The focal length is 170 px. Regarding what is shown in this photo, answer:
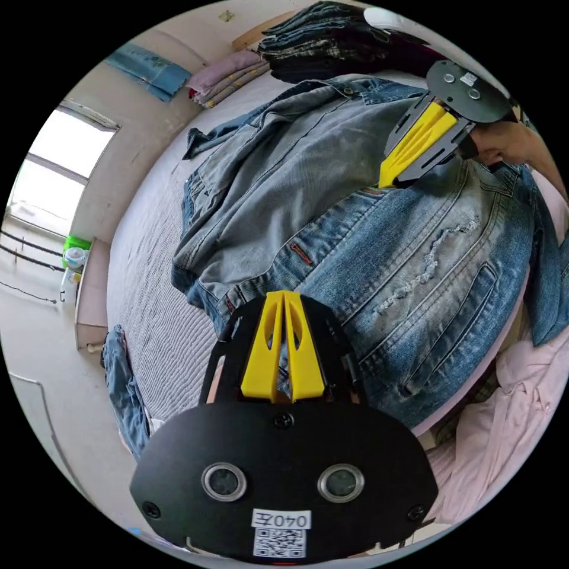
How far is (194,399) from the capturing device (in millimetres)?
228

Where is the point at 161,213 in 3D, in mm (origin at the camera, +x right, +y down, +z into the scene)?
(-459, -275, 464)

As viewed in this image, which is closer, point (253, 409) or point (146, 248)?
point (253, 409)

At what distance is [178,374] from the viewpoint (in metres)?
0.258

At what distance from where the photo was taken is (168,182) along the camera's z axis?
538 mm

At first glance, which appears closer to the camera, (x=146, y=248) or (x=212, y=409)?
(x=212, y=409)

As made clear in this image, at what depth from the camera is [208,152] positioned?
0.414 metres

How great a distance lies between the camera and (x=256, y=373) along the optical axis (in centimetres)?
6.7

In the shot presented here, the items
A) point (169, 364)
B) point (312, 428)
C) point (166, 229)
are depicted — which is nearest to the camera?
point (312, 428)

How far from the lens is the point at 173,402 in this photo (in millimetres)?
257

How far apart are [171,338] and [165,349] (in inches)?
1.76

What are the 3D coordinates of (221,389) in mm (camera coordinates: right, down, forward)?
(-28, 42, 60)

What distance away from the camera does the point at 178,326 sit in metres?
0.276

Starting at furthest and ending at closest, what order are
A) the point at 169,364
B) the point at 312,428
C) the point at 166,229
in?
the point at 166,229, the point at 169,364, the point at 312,428

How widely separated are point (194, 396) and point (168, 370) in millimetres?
107

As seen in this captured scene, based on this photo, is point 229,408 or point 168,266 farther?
point 168,266

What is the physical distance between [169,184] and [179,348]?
698 mm

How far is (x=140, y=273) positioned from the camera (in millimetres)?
452

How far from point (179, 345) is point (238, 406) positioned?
294 millimetres

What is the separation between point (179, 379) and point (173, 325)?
10.9 centimetres

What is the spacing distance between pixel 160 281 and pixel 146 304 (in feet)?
0.368

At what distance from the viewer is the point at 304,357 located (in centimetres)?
7.7

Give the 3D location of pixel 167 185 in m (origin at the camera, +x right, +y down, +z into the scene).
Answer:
(-0.533, -0.461, 0.534)
